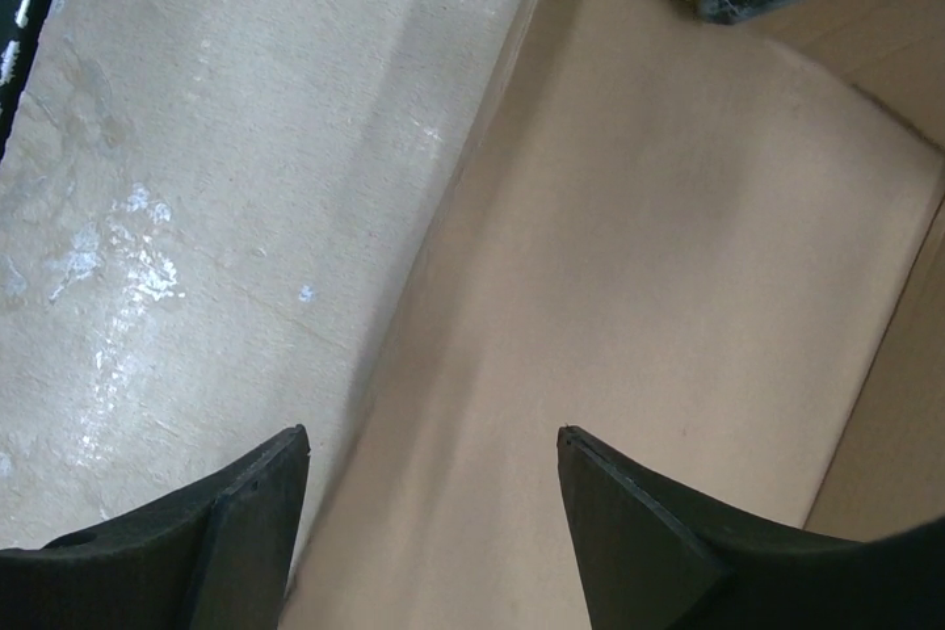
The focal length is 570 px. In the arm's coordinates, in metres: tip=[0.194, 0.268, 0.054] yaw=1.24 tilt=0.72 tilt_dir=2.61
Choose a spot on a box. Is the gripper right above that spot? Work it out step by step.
Box: at (662, 263)
Where the gripper would land: (412, 386)
Error right in the image: about 0.089 m
Error up in the image: about 0.041 m
Image right, in the arm's axes = (cos(yaw), sin(yaw)) = (cos(1.24), sin(1.24)) = (0.325, 0.946)
Image up, in the arm's axes = (-sin(yaw), cos(yaw)) = (-0.946, 0.325)
Move = error right * image right + error up * image up = 0.089 * (0.325, 0.946) + 0.041 * (-0.946, 0.325) = (-0.010, 0.098) m
Goal = tip + move = (0.194, 0.268) + (-0.010, 0.098) = (0.184, 0.366) m
Distance to move = sqrt((-0.010)^2 + 0.098^2) = 0.099 m
Lined up (within 0.02 m)? 0.099 >= 0.02, so no
